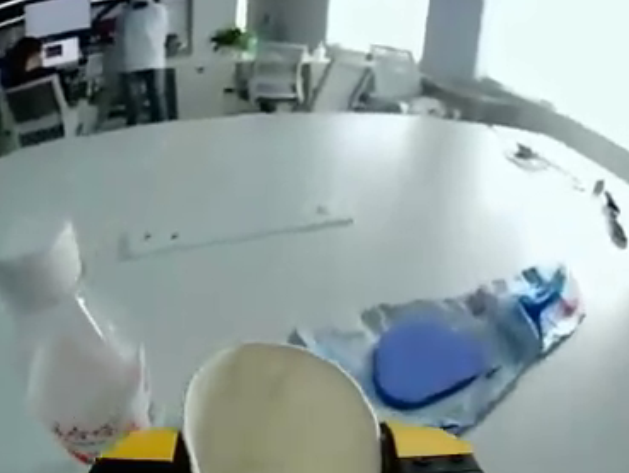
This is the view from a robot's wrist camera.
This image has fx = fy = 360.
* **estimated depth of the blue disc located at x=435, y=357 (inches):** 11
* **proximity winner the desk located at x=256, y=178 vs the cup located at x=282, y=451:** cup
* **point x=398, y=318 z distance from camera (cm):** 31
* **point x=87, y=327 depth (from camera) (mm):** 105
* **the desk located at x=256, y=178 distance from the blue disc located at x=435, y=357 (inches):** 16
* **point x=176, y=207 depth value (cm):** 48
